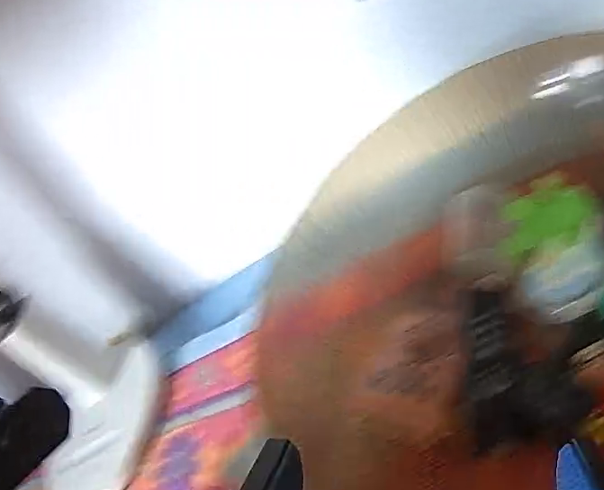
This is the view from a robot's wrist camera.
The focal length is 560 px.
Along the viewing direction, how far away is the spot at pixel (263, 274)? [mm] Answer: approximately 457 millimetres
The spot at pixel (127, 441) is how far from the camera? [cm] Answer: approximately 38.6 centimetres
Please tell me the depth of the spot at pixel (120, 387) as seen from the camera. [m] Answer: approximately 0.440 metres
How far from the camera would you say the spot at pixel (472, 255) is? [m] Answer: approximately 0.288 metres
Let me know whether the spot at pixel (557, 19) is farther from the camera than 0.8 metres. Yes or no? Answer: no
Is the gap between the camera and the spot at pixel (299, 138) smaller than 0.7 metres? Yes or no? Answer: yes
